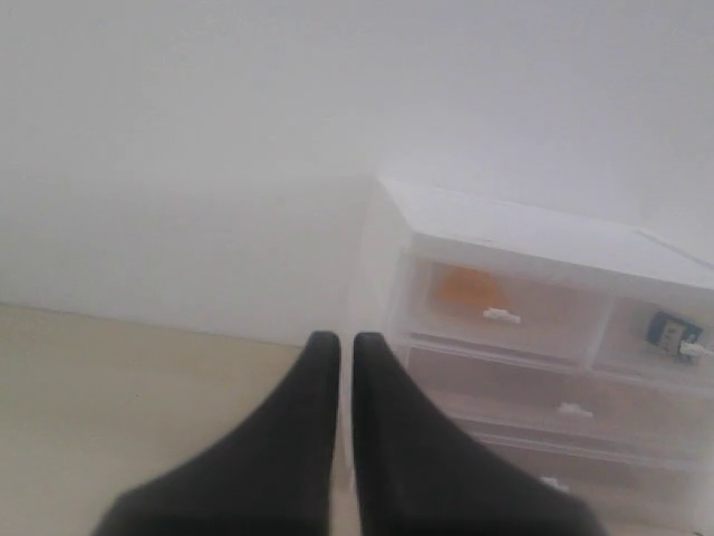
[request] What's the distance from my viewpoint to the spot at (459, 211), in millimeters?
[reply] approx. 554mm
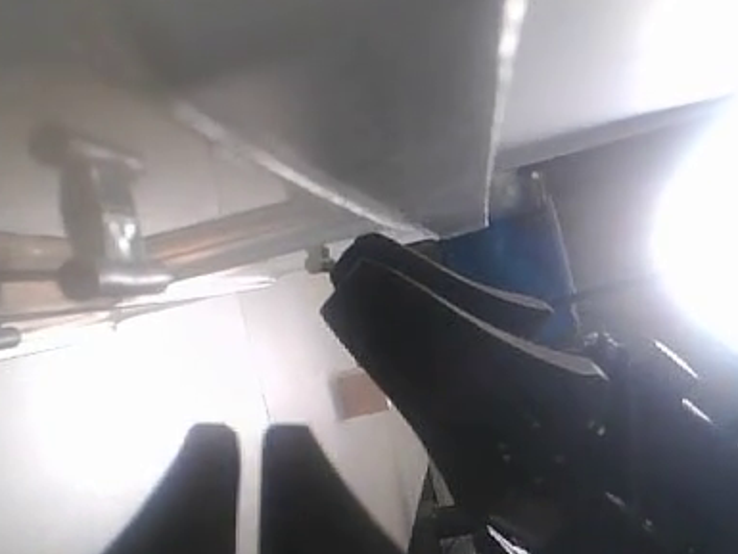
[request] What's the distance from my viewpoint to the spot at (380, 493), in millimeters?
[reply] approx. 1395mm
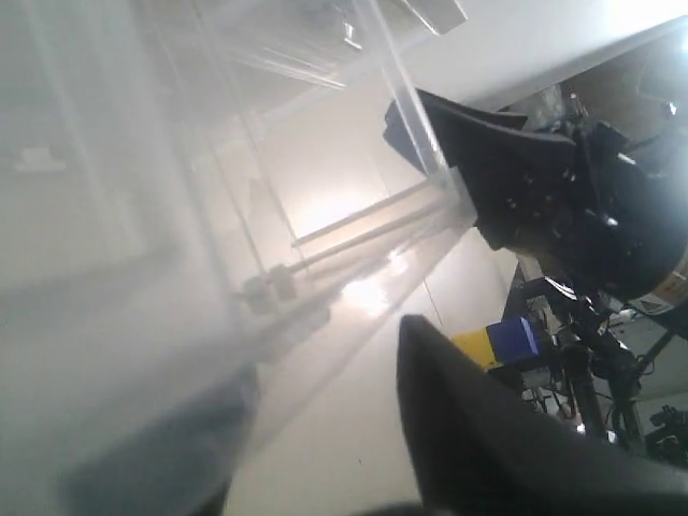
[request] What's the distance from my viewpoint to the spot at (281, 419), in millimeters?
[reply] approx. 428mm
